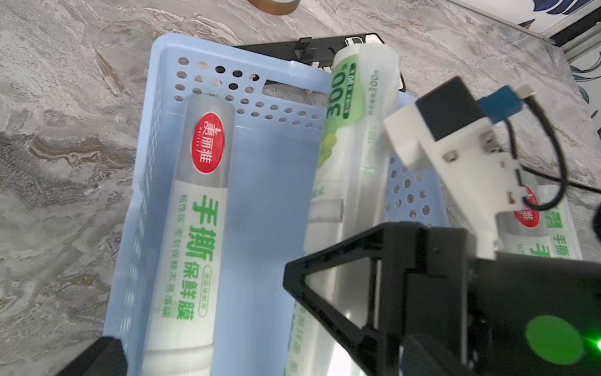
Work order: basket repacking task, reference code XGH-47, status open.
Please determine how far apart the gripped roll @ (349, 138) and the resting roll @ (199, 233) are. Give it in cm. -> roughly 12.4 centimeters
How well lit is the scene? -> Brightly and fairly evenly lit.
How much is the distance from the spot at (40, 227) to the spot at (570, 283), in cm? -> They're about 30.8 centimeters apart.
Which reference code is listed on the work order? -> The work order lists reference code XGH-47.
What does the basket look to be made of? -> It looks to be made of plastic.
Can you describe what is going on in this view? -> A light blue basket sits on a grey, marble-patterned surface with rolls of cling film in green and white packaging inside it. A black gripper reaches in from the right at one of the rolls, and another similar package lies outside the basket on the right.
